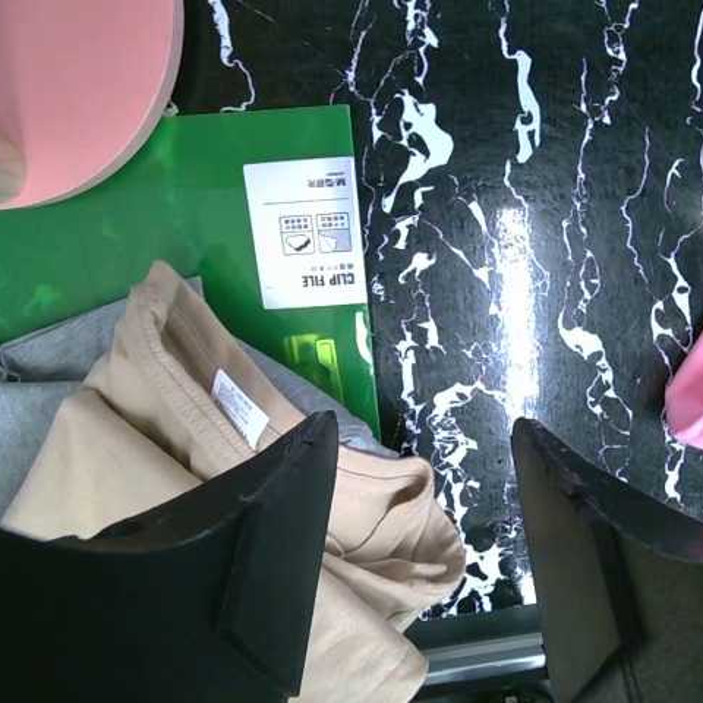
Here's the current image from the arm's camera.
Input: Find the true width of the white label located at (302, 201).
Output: about 2.1 inches
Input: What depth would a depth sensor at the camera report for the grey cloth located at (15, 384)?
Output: about 10.3 inches
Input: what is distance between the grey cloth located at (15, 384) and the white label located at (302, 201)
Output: about 6.2 inches
